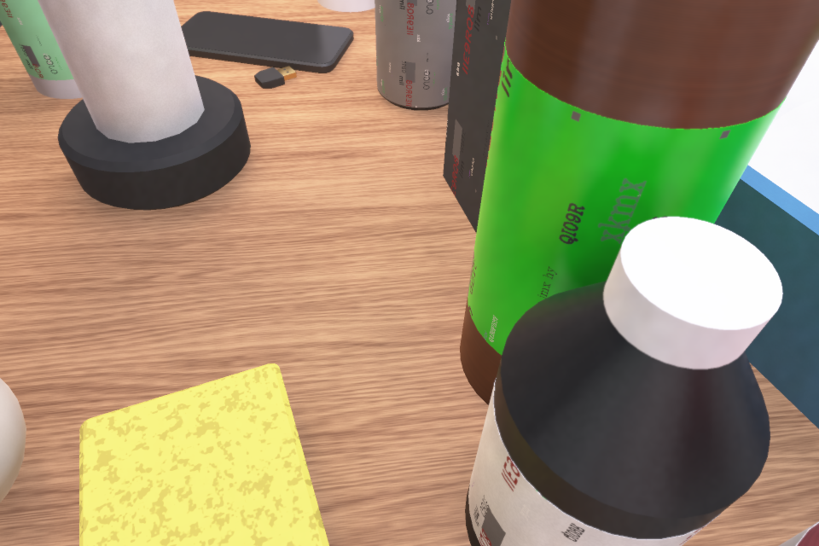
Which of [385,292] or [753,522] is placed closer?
[753,522]

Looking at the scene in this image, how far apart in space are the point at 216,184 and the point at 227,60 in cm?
17.5

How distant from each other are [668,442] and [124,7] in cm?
29.6

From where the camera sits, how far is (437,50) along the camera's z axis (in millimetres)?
375

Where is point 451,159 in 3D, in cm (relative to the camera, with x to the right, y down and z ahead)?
(2.6, -6.9, 33.4)

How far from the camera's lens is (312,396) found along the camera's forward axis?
0.25m

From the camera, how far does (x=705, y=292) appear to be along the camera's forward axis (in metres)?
0.10

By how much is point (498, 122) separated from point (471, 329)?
0.10 metres

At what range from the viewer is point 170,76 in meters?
0.30

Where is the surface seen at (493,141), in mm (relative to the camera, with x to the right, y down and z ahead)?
(26, -41, 173)

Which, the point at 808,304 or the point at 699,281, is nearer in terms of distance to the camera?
the point at 699,281

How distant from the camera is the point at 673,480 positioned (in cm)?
11.7

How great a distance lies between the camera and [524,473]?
13.7 cm

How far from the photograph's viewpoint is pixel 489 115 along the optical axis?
26.9cm

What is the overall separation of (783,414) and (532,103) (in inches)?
7.89

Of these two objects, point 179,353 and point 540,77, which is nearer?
point 540,77

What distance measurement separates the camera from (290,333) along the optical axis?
0.890ft

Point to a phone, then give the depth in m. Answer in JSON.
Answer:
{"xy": [266, 41], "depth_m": 0.465}
